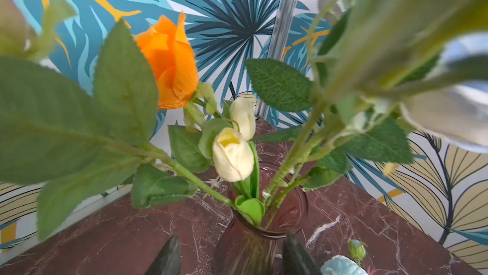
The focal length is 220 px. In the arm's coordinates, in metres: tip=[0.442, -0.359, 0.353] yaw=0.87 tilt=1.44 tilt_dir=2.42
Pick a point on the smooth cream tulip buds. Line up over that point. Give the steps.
Smooth cream tulip buds: pixel (232, 155)
Spot straight below the gripper: below the picture
Gap right in the picture ≈ 0.003 m
Gap up in the picture ≈ 0.074 m
Picture right, in the arm's axes = (cos(yaw), sin(yaw)) = (cos(0.87), sin(0.87)) = (0.645, 0.764)
Picture up, in the arm's axes = (-sin(yaw), cos(yaw)) = (-0.764, 0.645)
Move = gap right * picture right + gap up * picture up = 0.003 * (0.645, 0.764) + 0.074 * (-0.764, 0.645) = (-0.055, 0.050) m
New position = tip + move = (0.442, -0.359) + (-0.055, 0.050) = (0.387, -0.309) m
Length of the move = sqrt((-0.055)^2 + 0.050^2) = 0.074 m
Already lined up (within 0.02 m)? 0.074 >= 0.02, so no
